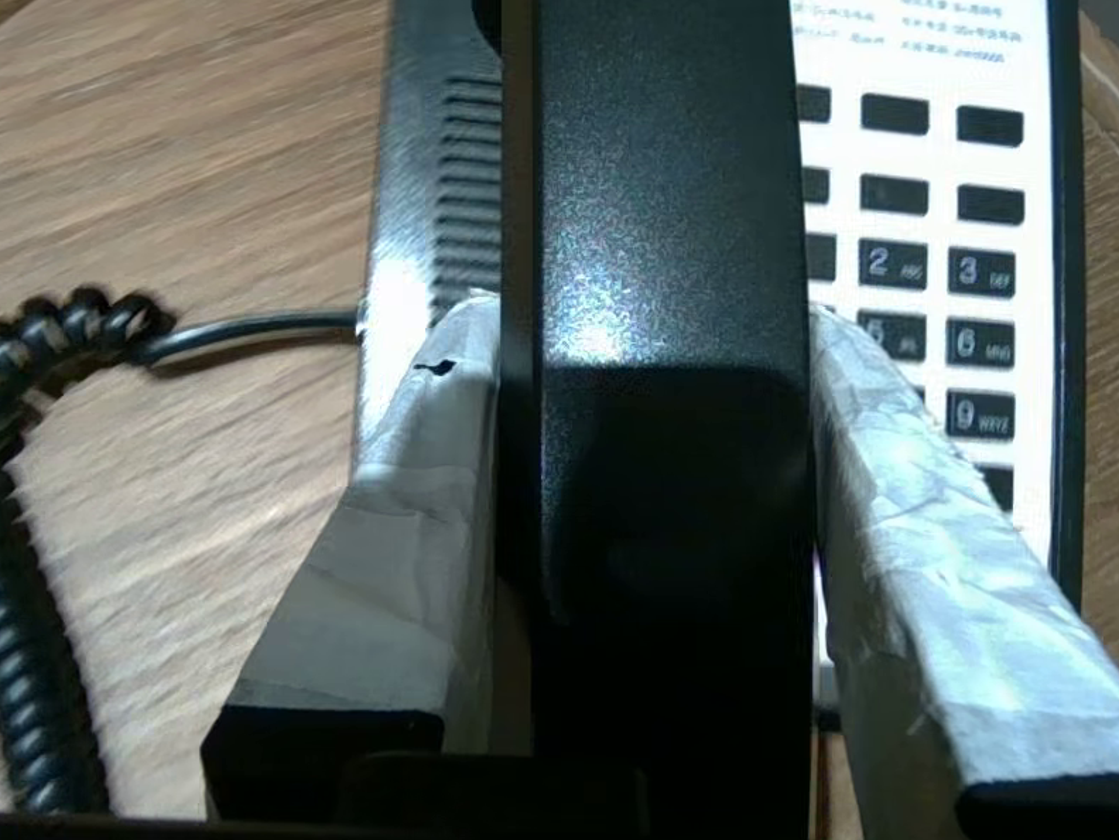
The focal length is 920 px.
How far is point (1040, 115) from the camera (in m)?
0.203
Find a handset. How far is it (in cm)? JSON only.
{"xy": [644, 137], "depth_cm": 10.0}
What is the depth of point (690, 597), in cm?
9.0
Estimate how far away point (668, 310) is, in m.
0.095
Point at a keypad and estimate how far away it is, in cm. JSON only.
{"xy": [937, 262], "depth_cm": 19.8}
